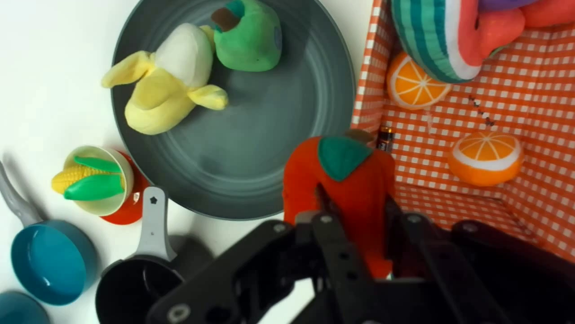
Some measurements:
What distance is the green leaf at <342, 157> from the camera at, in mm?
165 mm, roughly.
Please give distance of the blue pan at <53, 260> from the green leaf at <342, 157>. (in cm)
The distance is about 48.7 cm.
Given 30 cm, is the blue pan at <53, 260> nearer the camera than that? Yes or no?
no
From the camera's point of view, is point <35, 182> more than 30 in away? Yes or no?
no
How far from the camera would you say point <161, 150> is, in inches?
The camera is 14.7 in from point <161, 150>.
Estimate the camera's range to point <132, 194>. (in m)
Somewhere near 0.384 m.
